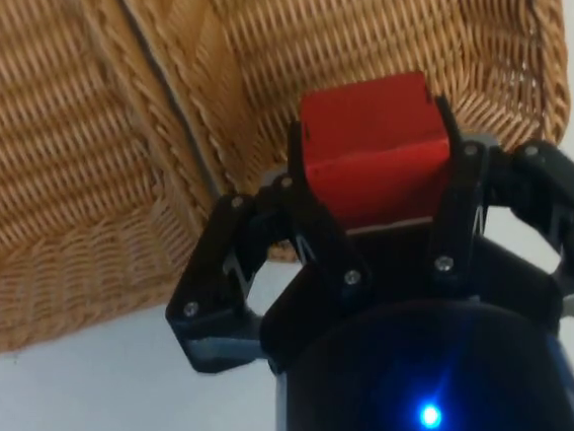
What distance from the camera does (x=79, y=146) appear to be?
367 millimetres

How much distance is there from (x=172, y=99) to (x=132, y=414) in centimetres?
32.8

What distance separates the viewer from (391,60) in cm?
35.5

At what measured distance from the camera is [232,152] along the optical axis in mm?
331

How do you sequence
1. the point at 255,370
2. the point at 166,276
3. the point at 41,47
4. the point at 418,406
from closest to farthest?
the point at 418,406 → the point at 41,47 → the point at 166,276 → the point at 255,370

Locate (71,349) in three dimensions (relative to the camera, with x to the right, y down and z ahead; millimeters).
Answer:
(-164, 102, 473)

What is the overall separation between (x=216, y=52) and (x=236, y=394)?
315 mm

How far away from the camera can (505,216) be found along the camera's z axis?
0.444 meters

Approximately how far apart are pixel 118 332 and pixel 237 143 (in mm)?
208

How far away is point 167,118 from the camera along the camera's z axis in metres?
0.305

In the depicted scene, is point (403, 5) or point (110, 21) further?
point (403, 5)

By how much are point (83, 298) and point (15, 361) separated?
140mm

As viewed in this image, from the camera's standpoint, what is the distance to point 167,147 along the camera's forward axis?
31.5 cm

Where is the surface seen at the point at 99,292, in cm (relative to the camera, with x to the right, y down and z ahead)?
(-11.4, 4.7, 37.8)

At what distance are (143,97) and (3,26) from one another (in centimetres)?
9.1

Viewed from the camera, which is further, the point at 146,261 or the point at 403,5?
the point at 146,261

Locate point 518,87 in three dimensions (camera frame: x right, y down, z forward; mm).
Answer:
(131, -72, 349)

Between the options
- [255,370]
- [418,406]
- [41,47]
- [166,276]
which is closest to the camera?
[418,406]

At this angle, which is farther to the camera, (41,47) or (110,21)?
(41,47)

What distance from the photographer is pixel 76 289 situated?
38.4 cm

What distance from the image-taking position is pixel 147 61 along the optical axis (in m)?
0.290

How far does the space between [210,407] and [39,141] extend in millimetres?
281

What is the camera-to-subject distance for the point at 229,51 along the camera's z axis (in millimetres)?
340
